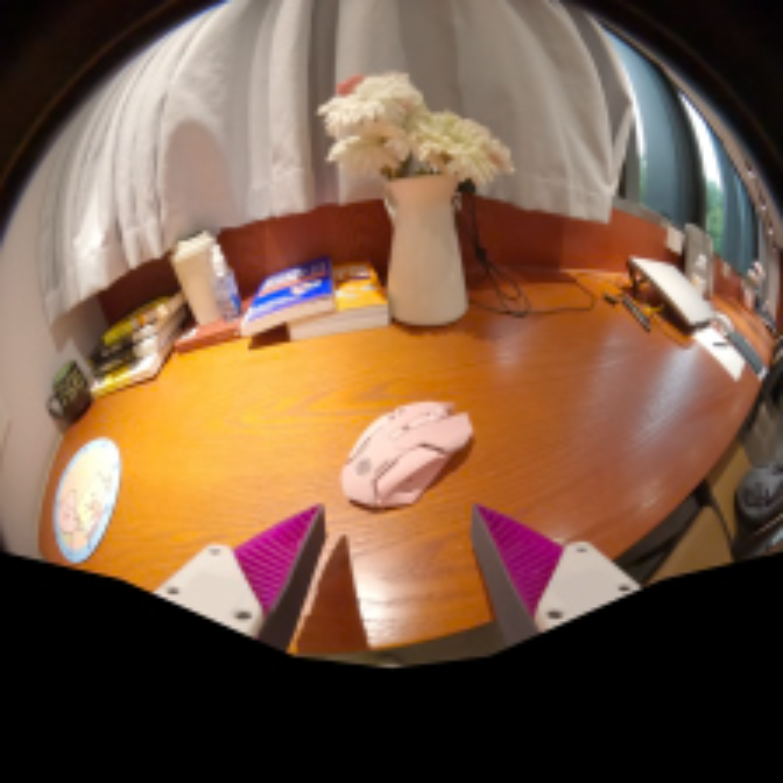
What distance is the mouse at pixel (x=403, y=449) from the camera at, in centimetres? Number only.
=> 22.9
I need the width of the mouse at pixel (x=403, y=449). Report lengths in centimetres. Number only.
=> 6.8
